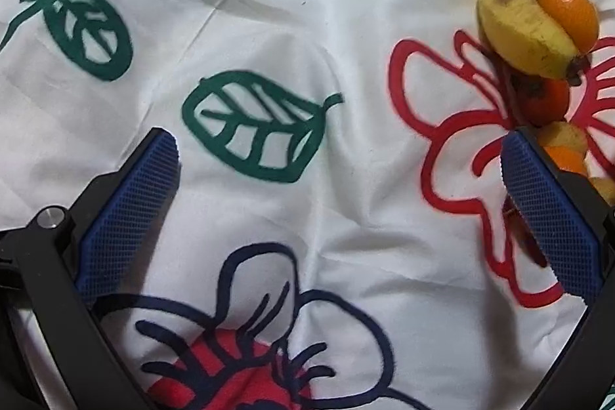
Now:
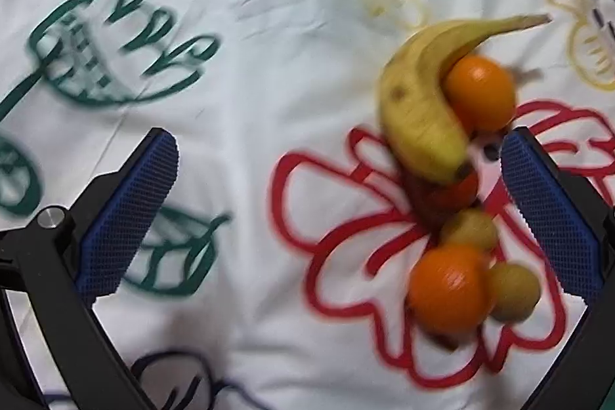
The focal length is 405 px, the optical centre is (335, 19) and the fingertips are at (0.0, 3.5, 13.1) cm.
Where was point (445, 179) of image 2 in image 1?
[556, 73]
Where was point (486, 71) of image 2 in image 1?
out of view
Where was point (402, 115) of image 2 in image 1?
[511, 15]
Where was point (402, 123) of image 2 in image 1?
[511, 22]
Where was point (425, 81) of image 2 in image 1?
out of view
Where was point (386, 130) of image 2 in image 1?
[485, 39]
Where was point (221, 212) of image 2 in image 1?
[334, 92]
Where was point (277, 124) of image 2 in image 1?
[391, 13]
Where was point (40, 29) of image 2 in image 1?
out of view
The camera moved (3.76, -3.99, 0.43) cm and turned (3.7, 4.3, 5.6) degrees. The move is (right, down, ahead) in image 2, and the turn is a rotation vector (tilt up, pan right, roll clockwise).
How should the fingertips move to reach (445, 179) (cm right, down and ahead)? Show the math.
Same point in image 1: (556, 73)
Lens distortion: too large to triangulate
Estimated depth ≈ 14.6 cm
Right of the camera ≈ 4.3 cm
Down from the camera ≈ 6.3 cm
Offset = (right, down, depth) − fingertips = (4.3, 6.3, 14.6) − (0.0, 3.5, 13.1) = (4.3, 2.8, 1.5) cm
Between the fingers? no
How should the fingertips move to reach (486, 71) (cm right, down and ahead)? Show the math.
Same point in image 1: out of view, so can't triangulate
Estimated depth ≈ 20.7 cm
Right of the camera ≈ 8.2 cm
Down from the camera ≈ 2.9 cm
Offset = (right, down, depth) − fingertips = (8.2, 2.9, 20.7) − (0.0, 3.5, 13.1) = (8.2, -0.6, 7.6) cm
Between the fingers? no
